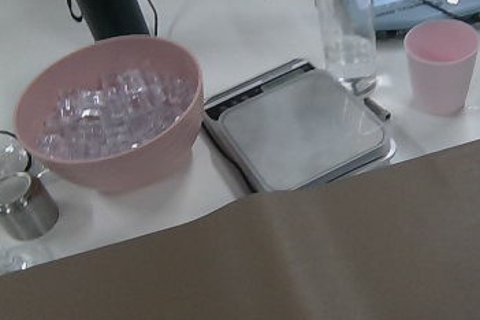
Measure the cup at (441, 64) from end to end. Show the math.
Real size ~ 10.0 cm
Opposite edges: (441, 19), (441, 114)
Size in pixels = 114 - 19 = 95 px
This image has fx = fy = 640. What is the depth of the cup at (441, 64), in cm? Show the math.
Distance = focal length * real size / size in pixels = 640 * 10.0 / 95 = 67.4 cm
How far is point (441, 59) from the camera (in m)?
0.669
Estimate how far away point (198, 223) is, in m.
0.505
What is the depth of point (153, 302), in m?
0.465
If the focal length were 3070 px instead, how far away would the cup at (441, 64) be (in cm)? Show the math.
Distance = focal length * real size / size in pixels = 3070 * 10.0 / 95 = 323.2 cm
